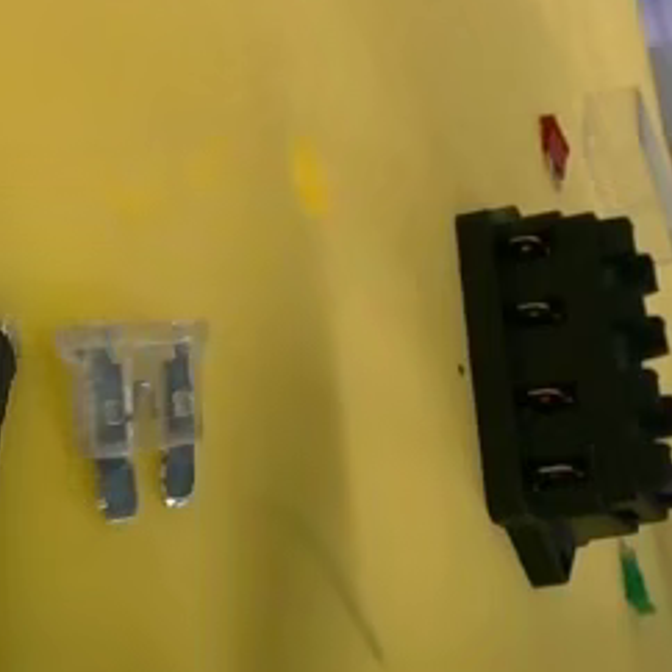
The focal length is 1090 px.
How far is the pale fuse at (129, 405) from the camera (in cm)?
10.7
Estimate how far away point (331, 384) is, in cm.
15.8
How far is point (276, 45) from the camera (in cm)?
16.8
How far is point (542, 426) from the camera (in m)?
0.207
